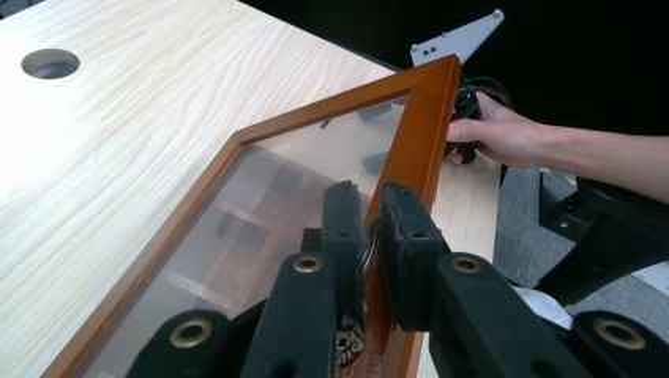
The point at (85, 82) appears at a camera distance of 36.1 cm.
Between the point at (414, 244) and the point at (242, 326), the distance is 4.0 cm.
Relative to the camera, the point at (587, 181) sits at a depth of 38.3 cm.
